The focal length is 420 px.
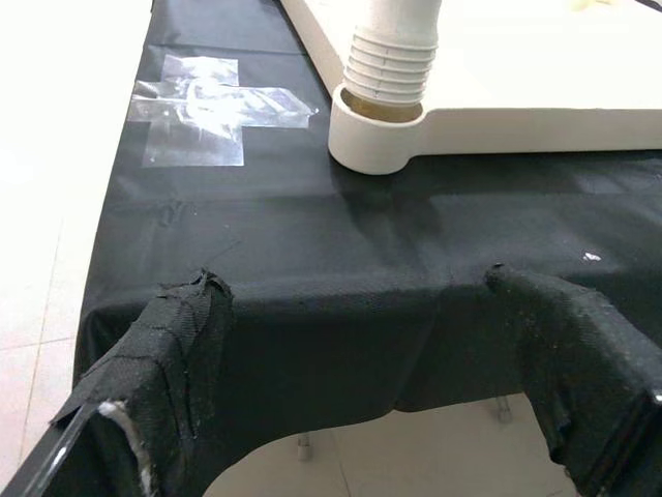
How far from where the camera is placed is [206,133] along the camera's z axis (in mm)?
255

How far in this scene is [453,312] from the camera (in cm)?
20.3

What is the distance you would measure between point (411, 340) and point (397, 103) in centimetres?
12.0

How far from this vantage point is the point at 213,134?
0.837 ft

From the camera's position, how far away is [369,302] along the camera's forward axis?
0.191 metres

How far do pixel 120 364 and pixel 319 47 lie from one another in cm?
30.5

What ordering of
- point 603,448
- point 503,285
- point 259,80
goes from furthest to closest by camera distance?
point 259,80, point 503,285, point 603,448

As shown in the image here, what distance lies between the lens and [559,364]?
75mm

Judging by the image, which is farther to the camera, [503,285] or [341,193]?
[341,193]

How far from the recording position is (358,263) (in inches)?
7.93

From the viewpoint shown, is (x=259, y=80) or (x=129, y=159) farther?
(x=259, y=80)

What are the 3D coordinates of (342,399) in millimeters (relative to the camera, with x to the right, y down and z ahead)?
(7, 82, 227)

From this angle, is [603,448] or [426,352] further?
[426,352]

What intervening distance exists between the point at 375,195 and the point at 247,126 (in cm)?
9.6

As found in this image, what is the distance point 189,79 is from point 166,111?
0.045m

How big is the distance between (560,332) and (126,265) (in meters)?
0.168

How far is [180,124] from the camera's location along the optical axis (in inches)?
10.14

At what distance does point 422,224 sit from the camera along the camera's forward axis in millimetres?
226

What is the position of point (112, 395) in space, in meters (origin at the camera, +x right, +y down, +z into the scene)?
(-0.032, 0.021, 0.061)

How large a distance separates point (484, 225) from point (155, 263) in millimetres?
172

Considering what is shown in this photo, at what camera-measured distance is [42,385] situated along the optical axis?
0.804 m

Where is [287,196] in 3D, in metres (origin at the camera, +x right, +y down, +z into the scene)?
(-0.023, -0.028, 0.225)

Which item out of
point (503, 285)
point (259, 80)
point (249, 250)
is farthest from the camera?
point (259, 80)
